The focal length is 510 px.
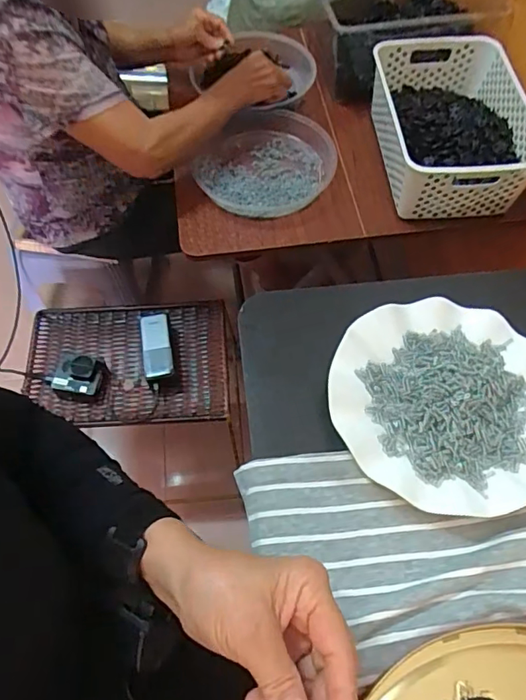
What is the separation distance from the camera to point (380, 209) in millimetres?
823

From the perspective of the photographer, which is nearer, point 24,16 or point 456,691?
point 456,691

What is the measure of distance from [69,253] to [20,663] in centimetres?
89.0

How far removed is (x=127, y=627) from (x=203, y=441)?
882 mm

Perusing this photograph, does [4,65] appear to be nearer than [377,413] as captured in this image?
No

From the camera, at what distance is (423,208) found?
800 mm

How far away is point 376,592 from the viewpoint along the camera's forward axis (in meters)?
0.357

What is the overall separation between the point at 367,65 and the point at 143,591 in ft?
3.128

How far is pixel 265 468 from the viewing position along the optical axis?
0.398 metres

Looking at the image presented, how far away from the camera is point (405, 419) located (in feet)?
1.347

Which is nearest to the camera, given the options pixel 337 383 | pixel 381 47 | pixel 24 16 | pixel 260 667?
pixel 260 667

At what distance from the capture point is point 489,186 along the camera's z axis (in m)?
0.765

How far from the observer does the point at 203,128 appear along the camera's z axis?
32.09 inches

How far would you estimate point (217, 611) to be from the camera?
0.898 ft

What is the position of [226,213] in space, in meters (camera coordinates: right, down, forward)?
(-0.060, -0.220, 0.828)

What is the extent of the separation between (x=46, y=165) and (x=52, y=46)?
0.802 feet

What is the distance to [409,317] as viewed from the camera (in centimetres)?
45.2

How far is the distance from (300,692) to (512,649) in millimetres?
165

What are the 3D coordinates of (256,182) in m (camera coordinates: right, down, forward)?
(-0.011, -0.278, 0.854)

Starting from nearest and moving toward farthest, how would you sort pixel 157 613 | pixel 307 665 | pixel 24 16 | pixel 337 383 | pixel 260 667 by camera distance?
pixel 260 667, pixel 307 665, pixel 157 613, pixel 337 383, pixel 24 16

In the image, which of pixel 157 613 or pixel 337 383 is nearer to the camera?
pixel 157 613

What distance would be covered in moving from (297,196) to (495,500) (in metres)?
0.601

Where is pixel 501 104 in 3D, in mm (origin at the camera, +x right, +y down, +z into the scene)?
(396, -408, 875)
